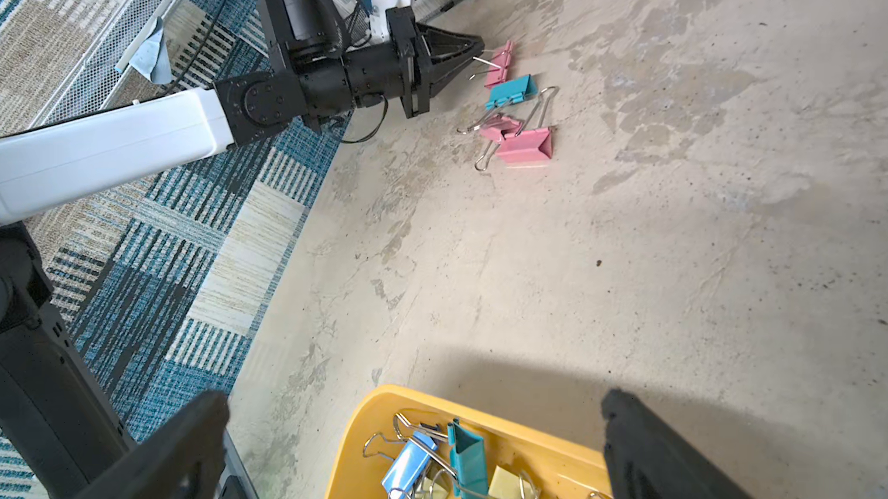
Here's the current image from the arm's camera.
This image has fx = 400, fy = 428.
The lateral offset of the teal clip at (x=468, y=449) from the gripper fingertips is 33 millimetres right.
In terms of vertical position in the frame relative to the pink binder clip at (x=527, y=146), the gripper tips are further down.
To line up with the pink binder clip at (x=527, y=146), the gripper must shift right.
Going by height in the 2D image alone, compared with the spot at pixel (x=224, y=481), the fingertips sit higher.
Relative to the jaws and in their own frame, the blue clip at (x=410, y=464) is 4 millimetres left, 204 millimetres down and 112 millimetres forward.
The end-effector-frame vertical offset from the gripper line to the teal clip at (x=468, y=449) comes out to 152 millimetres down.
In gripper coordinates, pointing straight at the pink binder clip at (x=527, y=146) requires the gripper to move down.
